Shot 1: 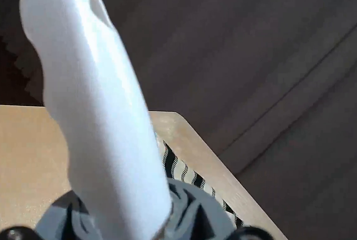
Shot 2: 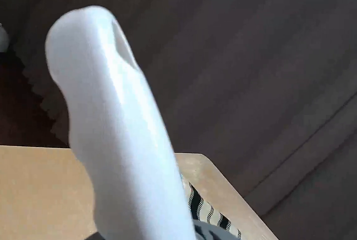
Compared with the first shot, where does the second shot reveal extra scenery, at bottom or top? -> top
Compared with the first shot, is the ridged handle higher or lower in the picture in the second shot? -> lower
